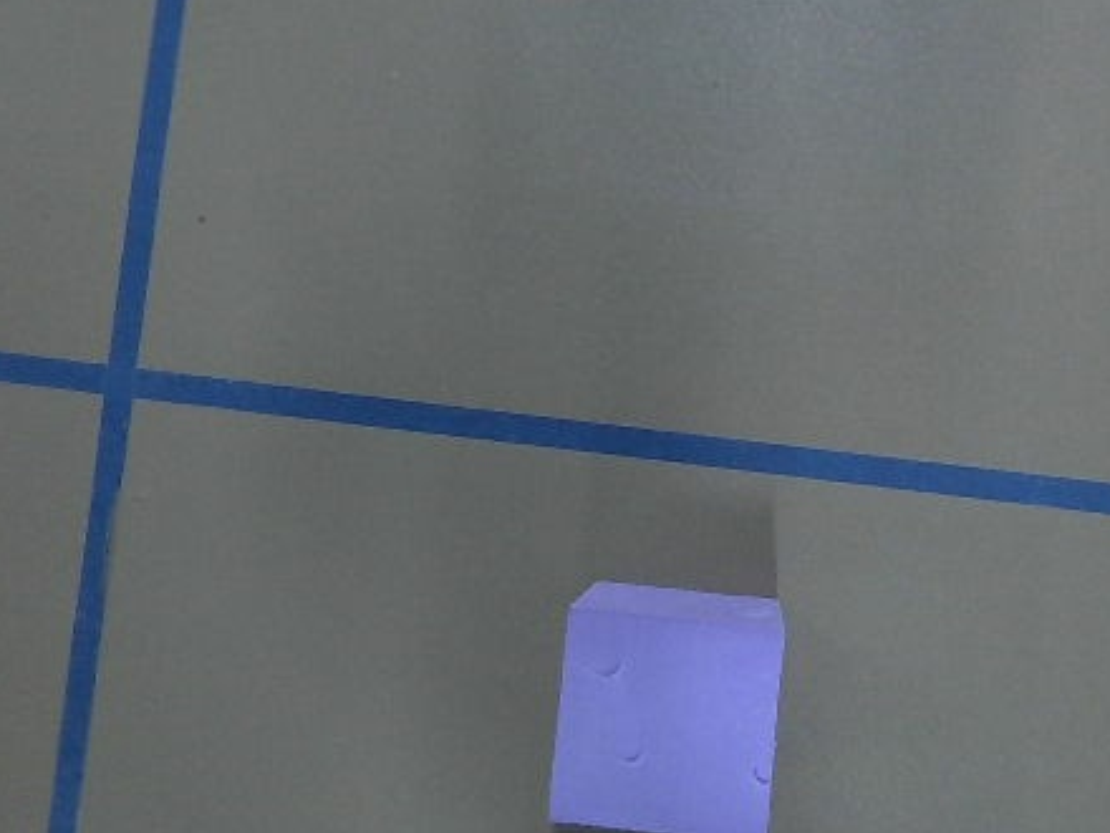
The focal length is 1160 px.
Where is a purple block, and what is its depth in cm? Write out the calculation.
Location: (672, 672)
Opposite edges: (560, 700), (773, 722)
Apparent size = √((773 − 560)² + (722 − 700)²) = 214 px
Physical size ≈ 6.0 cm
Depth = focal length × physical size ÷ apparent size = 1160 × 6.0 ÷ 214 = 32.5 cm
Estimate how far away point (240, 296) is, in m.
0.389
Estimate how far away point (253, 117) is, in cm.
38.9
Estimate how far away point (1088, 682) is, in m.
0.378
